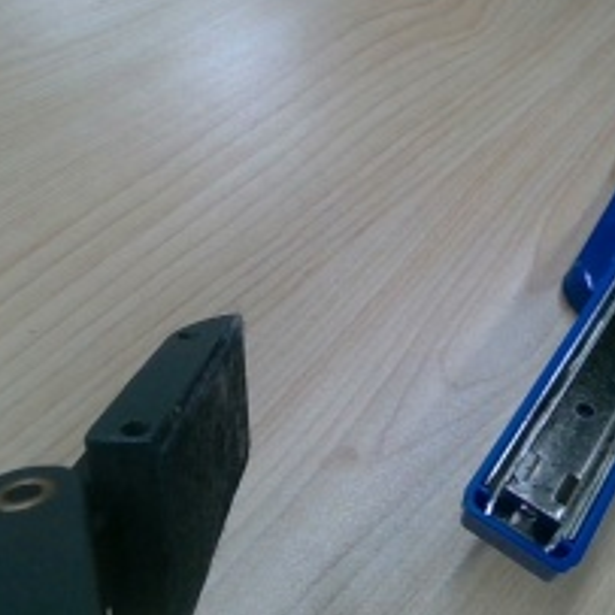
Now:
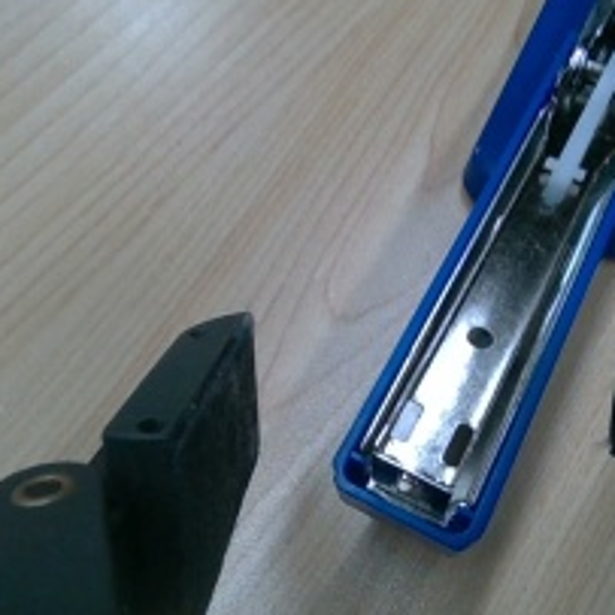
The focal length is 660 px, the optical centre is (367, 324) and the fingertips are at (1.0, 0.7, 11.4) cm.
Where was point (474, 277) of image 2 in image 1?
[582, 364]
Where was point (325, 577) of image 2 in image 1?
[426, 598]
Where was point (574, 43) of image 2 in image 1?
out of view
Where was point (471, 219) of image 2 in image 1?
[579, 320]
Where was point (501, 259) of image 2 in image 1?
[603, 353]
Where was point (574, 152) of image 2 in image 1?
out of view
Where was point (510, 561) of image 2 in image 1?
[583, 605]
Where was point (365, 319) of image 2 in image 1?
[472, 389]
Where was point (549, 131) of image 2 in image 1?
out of view
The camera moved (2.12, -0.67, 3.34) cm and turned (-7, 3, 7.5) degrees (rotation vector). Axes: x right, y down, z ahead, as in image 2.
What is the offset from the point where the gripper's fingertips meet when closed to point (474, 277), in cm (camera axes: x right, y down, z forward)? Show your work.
Same point in image 1: (582, 364)
Lens distortion: small
Corrected for the turn = (582, 364) rotated by (7, -3, -7.5) degrees = (543, 258)
Parallax in x = 543 - 474 = 69 px
Pixels from centre = 543 - 367 = 176 px
Depth = (focal length × move right - pixels from centre × move ahead) / parallax = (660 × 2.12 - 176 × 3.34) / 69 = (1399.2 - 587.84) / 69 = 811.36 / 69 = 11.8 cm
Right of the camera = (x - centre x) × depth / focal length = (474 - 367) × 11.8 / 660 = 1.9 cm
Down from the camera = (y - centre y) × depth / focal length = (277 - 324) × 11.8 / 660 = -0.8 cm
From the fingertips = (right, down, depth) - fingertips = (1.9, -0.8, 11.8) - (1.0, 0.7, 11.4) = (0.9, -1.5, 0.4) cm
Between the fingers? maybe
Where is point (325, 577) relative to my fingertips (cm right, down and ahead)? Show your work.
Same point in image 1: (426, 598)
Lens distortion: small
Corrected for the turn = (426, 598) rotated by (7, -3, -7.5) degrees = (418, 500)
Parallax in x = 418 - 325 = 93 px
Pixels from centre = 418 - 367 = 51 px
Depth = (focal length × move right - pixels from centre × move ahead) / parallax = (660 × 2.12 - 51 × 3.34) / 93 = (1399.2 - 170.34) / 93 = 1228.86 / 93 = 13.2 cm
Right of the camera = (x - centre x) × depth / focal length = (325 - 367) × 13.2 / 660 = -0.8 cm
Down from the camera = (y - centre y) × depth / focal length = (577 - 324) × 13.2 / 660 = 5.1 cm
From the fingertips = (right, down, depth) - fingertips = (-0.8, 5.1, 13.2) - (1.0, 0.7, 11.4) = (-1.8, 4.4, 1.8) cm
Between the fingers? no
